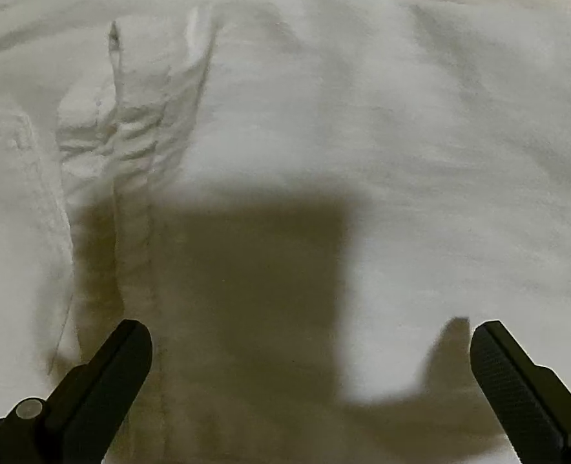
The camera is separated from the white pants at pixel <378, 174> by 0.103 m.
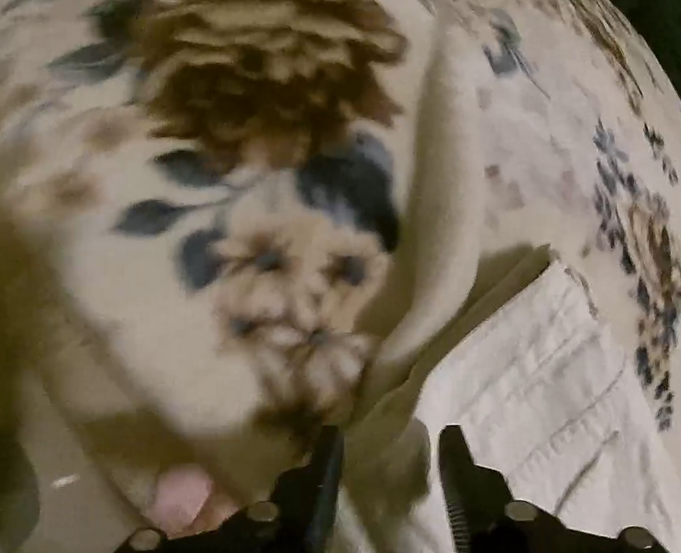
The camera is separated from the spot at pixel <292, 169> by 0.164 m.
